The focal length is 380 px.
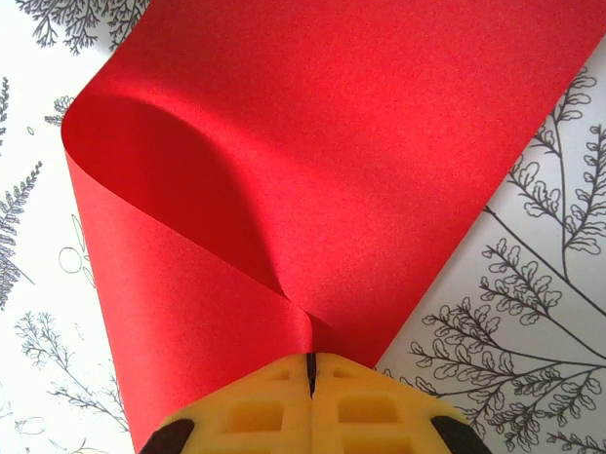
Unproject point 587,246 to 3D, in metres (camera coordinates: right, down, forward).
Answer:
(0.060, 0.004, 0.078)

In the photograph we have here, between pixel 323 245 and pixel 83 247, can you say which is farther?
pixel 83 247

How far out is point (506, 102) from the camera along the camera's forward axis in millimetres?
79

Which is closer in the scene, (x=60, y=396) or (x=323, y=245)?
(x=323, y=245)

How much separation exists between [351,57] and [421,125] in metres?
0.022

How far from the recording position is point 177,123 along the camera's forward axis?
0.095 metres

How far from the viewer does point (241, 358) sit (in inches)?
3.63

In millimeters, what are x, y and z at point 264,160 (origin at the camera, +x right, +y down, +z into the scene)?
(-9, -16, 91)

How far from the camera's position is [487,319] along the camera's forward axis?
8.4 centimetres

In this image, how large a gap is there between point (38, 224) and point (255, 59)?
0.083 meters

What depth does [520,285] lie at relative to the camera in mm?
82

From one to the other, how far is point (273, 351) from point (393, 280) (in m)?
0.033

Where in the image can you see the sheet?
(333,141)

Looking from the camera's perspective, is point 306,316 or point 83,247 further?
point 83,247

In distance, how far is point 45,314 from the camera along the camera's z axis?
0.117 meters

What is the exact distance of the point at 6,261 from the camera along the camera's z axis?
0.120 meters

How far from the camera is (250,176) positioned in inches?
3.63
